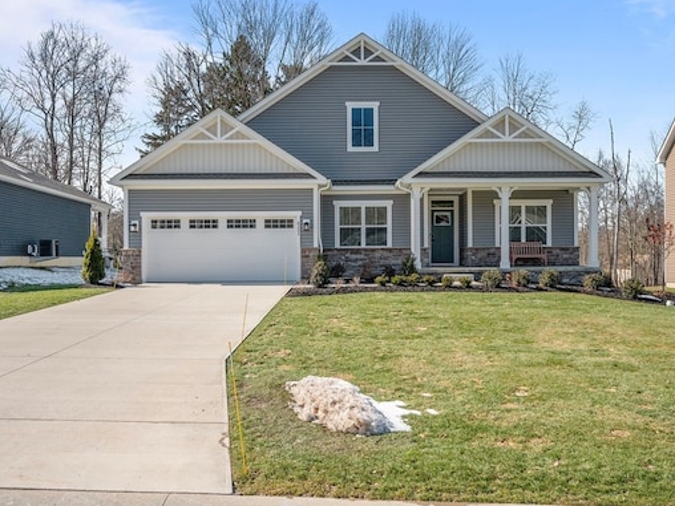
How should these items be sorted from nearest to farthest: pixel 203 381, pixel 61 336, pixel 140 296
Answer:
pixel 203 381 → pixel 61 336 → pixel 140 296

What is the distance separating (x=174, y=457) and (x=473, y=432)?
94.3 inches

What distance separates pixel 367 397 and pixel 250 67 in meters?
32.0

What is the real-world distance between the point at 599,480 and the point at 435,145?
17.0m

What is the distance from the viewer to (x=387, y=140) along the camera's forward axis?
65.2ft

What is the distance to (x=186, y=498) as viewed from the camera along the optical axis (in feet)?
12.2

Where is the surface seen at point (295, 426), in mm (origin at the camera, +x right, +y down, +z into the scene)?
(-353, 1479, 4823)

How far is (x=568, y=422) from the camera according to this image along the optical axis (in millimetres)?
4898

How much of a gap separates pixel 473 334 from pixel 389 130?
40.3 ft

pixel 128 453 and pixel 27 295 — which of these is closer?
pixel 128 453

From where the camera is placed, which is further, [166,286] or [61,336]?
[166,286]

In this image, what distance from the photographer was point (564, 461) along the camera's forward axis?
4116 millimetres

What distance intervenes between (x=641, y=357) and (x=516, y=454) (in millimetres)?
4277

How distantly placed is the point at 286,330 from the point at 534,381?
14.2 feet

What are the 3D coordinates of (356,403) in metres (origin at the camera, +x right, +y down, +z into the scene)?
(0.17, 1.30, 4.88)

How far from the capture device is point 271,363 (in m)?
7.08

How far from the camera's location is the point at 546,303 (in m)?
12.7

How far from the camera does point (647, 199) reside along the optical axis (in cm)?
3636

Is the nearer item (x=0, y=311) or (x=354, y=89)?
(x=0, y=311)

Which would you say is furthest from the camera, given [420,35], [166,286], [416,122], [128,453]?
[420,35]

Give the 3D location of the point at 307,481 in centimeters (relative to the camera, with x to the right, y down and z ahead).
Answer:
(-20, 155, 384)

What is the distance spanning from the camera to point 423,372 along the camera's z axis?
6.67 metres

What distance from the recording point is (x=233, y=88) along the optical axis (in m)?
34.0
